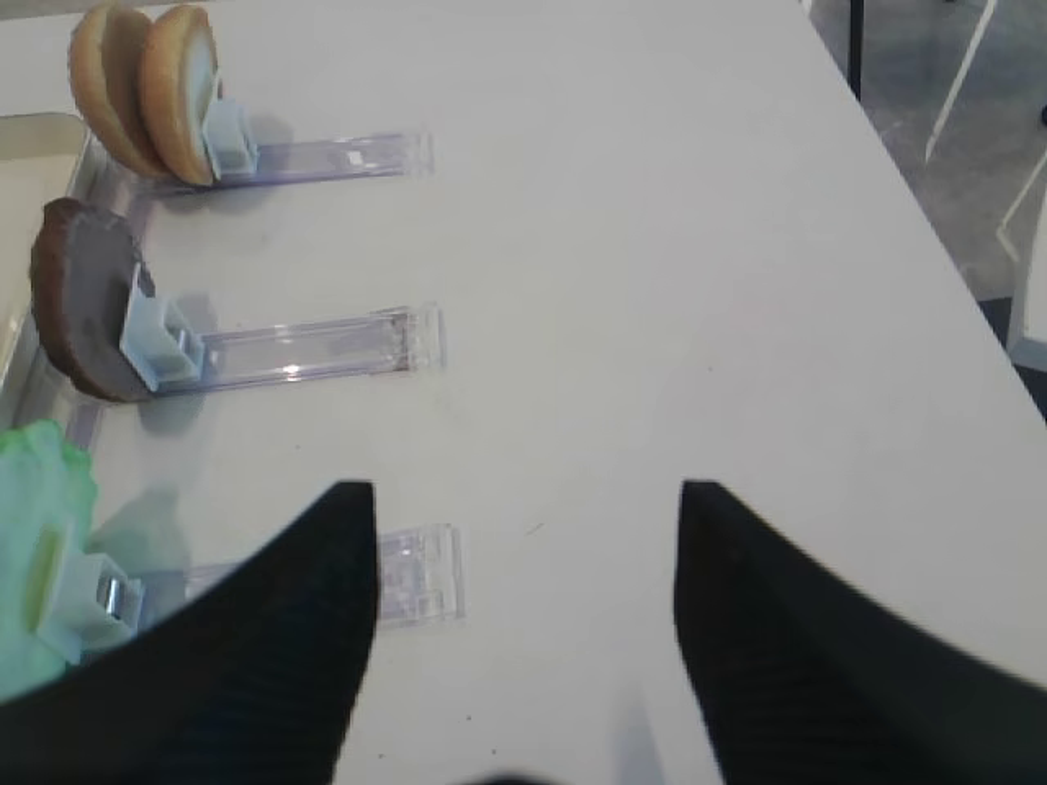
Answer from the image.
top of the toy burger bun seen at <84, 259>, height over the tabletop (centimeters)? 9.6 cm
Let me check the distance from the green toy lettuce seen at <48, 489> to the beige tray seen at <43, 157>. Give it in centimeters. 29.9 cm
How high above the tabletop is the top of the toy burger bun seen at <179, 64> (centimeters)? 9.4 cm
